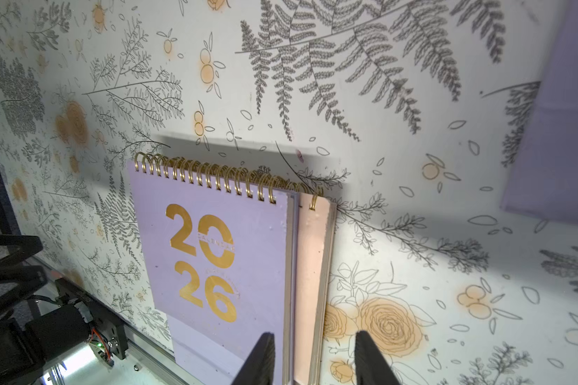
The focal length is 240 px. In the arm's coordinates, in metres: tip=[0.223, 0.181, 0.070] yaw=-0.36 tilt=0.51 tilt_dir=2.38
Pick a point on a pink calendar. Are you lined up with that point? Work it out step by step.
Pink calendar: pixel (310, 290)
Spot straight below the gripper: (358, 272)
Gap right in the picture ≈ -0.025 m
Gap up in the picture ≈ -0.010 m
Picture right, in the arm's axes = (cos(yaw), sin(yaw)) = (cos(-0.36), sin(-0.36)) = (0.936, -0.352)
Picture up, in the arm's axes = (-sin(yaw), cos(yaw)) = (0.352, 0.936)
Move = gap right · picture right + gap up · picture up = -0.025 · (0.936, -0.352) + (-0.010) · (0.352, 0.936) = (-0.027, -0.001) m
New position = tip + move = (0.223, 0.181) + (-0.027, -0.001) = (0.196, 0.180) m
Length of the move = √((-0.027)² + (-0.001)²) = 0.027 m
Lined up (within 0.02 m)? 0.027 ≥ 0.02, so no
